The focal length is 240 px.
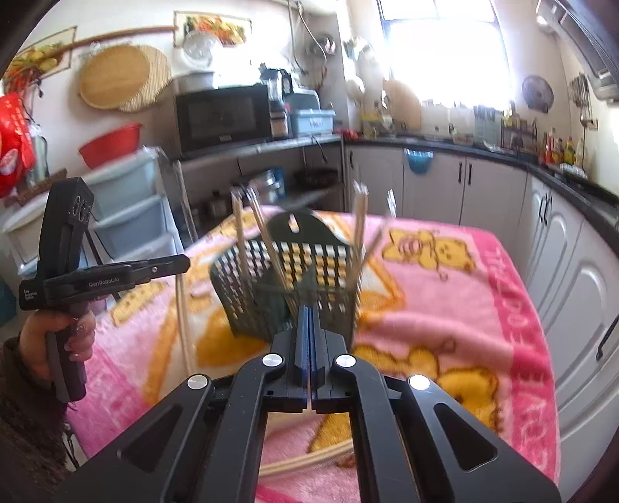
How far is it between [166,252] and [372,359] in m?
0.866

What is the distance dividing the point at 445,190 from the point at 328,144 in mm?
869

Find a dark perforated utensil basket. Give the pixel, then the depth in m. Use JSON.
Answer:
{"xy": [294, 271], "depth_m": 0.314}

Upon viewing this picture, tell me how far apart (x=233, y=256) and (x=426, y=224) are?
20.22 inches

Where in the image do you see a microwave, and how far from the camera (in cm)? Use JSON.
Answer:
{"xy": [224, 116], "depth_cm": 78.0}

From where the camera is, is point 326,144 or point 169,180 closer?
point 169,180

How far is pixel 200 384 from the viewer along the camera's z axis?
0.064 metres

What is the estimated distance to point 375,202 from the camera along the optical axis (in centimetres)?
161.9

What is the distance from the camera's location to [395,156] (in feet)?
4.467

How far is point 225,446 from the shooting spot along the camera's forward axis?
0.041m

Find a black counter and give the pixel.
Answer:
(542,170)

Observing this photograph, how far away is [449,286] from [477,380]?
0.634ft

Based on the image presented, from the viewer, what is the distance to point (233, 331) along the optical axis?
1.034 feet

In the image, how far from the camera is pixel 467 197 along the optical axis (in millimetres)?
1172

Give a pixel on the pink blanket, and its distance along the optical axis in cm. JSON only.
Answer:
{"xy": [445, 310], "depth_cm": 31.5}

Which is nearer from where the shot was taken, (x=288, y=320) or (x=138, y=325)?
(x=288, y=320)

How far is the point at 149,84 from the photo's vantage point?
735 mm

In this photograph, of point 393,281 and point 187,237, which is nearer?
point 393,281

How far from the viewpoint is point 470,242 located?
482 mm

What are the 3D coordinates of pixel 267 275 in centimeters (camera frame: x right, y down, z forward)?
(-4.7, 2.5, 28.0)

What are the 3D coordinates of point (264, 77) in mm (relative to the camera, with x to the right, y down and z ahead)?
(-224, -943, 989)
